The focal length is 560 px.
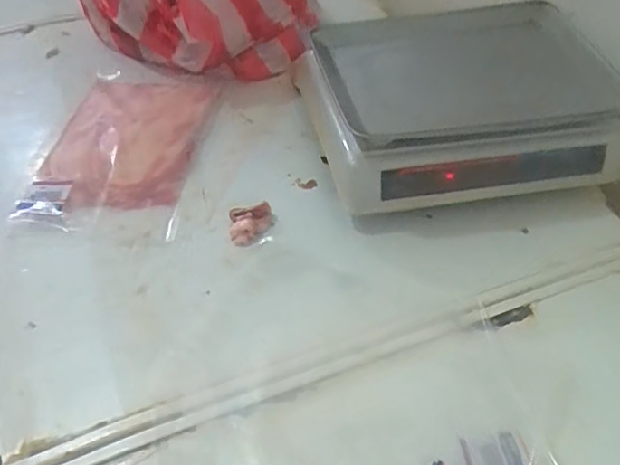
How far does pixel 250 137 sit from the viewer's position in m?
0.70

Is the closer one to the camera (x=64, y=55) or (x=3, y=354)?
(x=3, y=354)

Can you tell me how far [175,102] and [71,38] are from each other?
0.32 m

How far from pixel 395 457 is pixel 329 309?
0.15 m

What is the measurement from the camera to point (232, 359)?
0.49 metres

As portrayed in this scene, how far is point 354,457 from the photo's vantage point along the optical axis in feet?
1.41

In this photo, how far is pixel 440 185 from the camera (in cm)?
58.4

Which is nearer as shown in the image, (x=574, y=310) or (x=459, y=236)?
(x=574, y=310)

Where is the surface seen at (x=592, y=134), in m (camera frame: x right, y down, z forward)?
(0.302, -0.105, 0.592)

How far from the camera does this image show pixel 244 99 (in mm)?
760

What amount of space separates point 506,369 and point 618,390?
9.3cm

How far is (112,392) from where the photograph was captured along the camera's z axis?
46.9 centimetres

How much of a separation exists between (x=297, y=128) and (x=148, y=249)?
10.37 inches

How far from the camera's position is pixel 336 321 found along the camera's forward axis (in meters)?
0.52

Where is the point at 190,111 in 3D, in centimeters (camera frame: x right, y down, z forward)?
(-15.2, -15.4, 70.2)

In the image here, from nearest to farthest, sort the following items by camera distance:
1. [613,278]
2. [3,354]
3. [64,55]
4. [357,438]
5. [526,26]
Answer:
[357,438] < [3,354] < [613,278] < [526,26] < [64,55]

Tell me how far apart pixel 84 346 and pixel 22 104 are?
1.487 ft

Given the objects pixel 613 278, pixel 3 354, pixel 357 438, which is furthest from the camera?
pixel 613 278

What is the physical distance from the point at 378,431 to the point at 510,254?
24.2cm

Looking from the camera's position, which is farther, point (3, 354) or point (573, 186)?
point (573, 186)

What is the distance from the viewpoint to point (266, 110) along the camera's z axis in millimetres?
756

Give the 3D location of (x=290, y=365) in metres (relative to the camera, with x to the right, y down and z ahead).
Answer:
(-0.017, 0.114, 0.481)

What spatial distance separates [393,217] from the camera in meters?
0.59
